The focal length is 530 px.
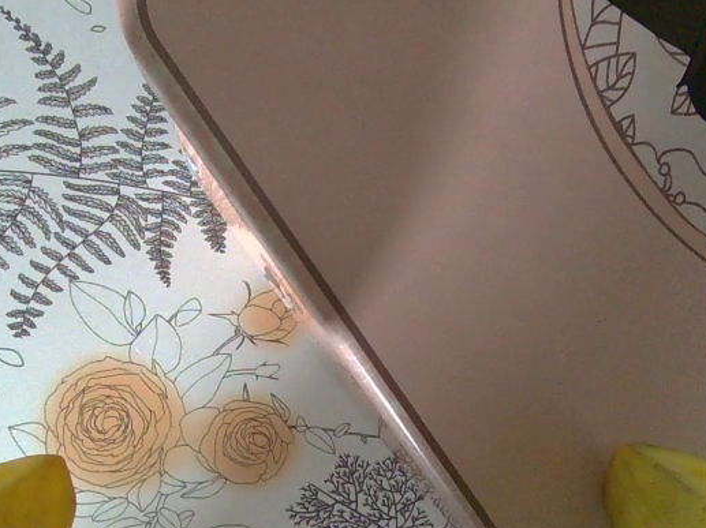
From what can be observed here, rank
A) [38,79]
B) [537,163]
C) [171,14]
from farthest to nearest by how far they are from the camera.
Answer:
1. [38,79]
2. [537,163]
3. [171,14]

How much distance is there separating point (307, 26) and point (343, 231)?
35 mm

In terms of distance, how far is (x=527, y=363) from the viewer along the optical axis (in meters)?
0.10

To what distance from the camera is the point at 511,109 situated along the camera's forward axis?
0.343 ft

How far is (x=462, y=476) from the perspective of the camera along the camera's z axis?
0.09 metres

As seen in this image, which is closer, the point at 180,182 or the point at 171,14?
the point at 171,14

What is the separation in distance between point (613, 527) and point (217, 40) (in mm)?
107

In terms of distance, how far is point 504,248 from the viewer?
0.333ft

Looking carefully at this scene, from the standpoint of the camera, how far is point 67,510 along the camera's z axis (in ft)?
0.30

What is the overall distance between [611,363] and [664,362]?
1.3 cm

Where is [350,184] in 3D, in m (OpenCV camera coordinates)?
(-0.001, -0.013, 0.091)

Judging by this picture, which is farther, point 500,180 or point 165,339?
point 165,339

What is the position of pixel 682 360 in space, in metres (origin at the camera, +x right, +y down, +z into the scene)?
(0.066, 0.020, 0.109)

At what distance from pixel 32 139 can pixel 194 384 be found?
0.293ft

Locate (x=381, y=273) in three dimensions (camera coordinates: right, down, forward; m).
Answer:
(0.005, 0.002, 0.091)

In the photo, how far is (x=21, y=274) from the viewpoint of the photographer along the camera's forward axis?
153 mm

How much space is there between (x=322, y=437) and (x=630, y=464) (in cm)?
10.1

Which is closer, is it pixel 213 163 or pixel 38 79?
pixel 213 163

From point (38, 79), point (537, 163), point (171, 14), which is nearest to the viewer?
point (171, 14)

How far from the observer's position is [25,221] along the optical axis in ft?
0.51

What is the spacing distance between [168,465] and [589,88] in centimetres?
15.0

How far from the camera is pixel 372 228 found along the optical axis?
0.09m

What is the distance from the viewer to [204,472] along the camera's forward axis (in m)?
0.16
